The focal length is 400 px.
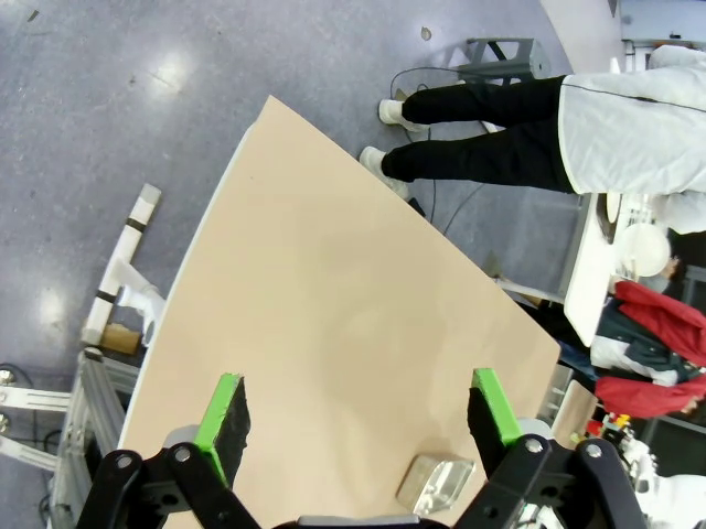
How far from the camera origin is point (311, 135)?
42.8 cm

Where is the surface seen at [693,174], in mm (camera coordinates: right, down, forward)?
(820, -231, 691)

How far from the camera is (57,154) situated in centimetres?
85.4

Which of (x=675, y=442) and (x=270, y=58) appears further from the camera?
(x=675, y=442)

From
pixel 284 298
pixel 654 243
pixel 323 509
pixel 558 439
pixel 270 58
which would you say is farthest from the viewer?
pixel 558 439

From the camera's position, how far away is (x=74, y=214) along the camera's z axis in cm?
91.7

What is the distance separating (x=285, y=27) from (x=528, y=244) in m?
2.159

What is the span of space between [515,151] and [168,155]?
1.021m

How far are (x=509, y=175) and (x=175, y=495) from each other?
120.7cm

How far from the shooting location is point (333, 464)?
1.787ft

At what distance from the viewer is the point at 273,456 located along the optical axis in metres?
0.467

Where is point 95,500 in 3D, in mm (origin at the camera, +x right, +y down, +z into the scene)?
(-67, 60, 77)

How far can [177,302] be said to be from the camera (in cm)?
36.0

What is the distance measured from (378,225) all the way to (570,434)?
218.3 centimetres

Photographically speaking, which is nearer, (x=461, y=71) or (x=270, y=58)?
(x=270, y=58)

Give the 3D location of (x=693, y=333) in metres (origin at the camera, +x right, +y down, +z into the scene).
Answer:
(1.631, 0.299, 1.399)

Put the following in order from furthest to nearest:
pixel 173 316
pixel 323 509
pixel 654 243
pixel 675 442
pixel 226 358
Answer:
pixel 675 442 → pixel 654 243 → pixel 323 509 → pixel 226 358 → pixel 173 316

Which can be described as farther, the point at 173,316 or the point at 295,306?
the point at 295,306

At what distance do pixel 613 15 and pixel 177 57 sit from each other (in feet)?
20.904

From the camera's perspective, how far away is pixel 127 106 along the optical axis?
0.958 m

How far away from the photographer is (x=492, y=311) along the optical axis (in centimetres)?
77.4

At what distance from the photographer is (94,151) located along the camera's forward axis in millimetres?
922

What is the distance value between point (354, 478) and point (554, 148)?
95.6 cm
